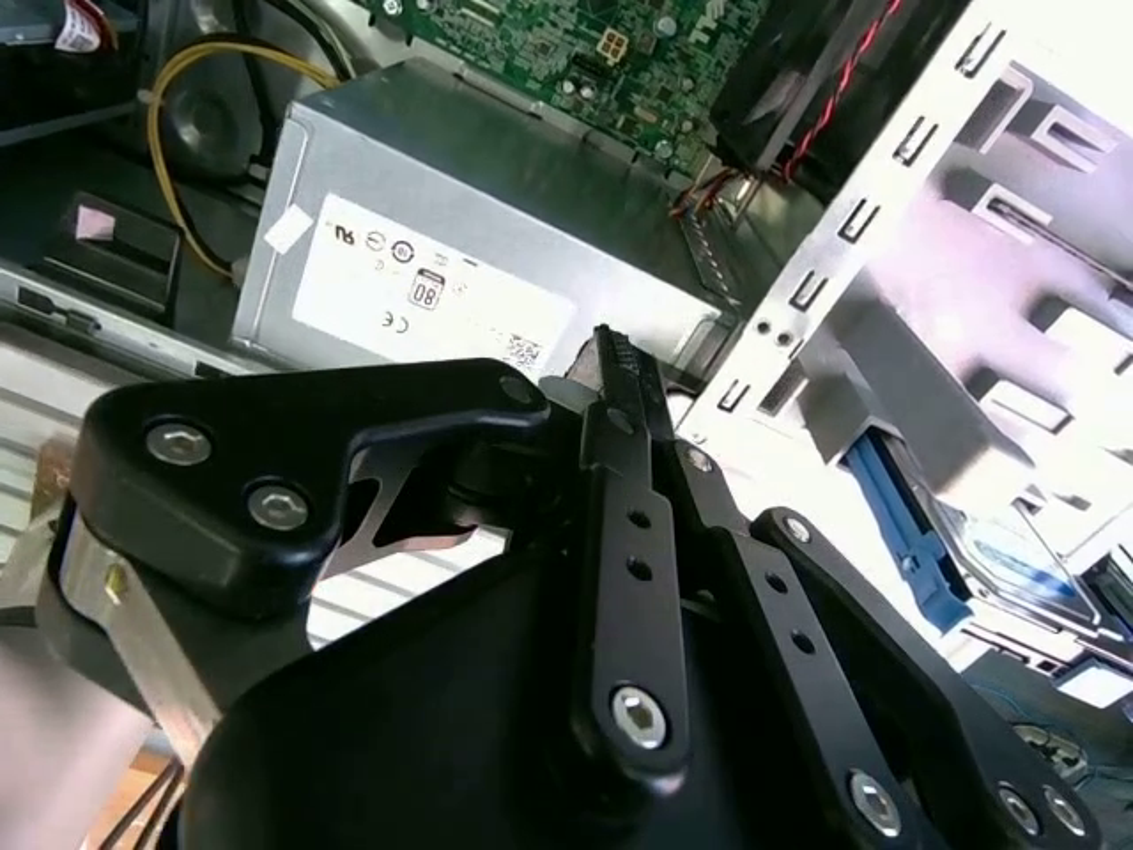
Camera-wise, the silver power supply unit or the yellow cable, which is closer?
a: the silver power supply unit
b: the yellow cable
a: the silver power supply unit

